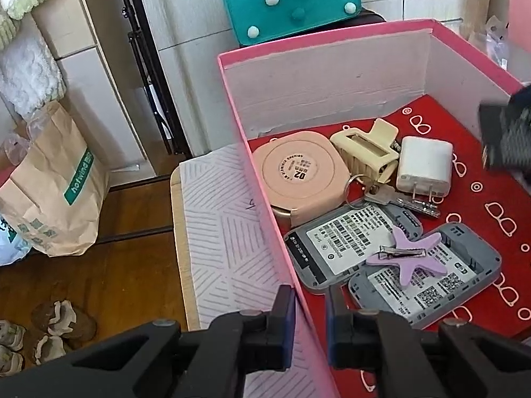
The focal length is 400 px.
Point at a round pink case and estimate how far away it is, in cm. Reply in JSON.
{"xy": [299, 173], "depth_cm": 30.9}
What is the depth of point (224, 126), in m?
1.169
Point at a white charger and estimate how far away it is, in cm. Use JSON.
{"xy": [424, 166], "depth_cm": 30.4}
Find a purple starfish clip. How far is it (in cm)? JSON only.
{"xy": [411, 258], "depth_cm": 25.9}
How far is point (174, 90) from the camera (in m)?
1.027
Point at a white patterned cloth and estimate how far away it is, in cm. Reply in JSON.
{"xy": [227, 245], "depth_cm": 29.9}
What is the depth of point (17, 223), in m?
0.808
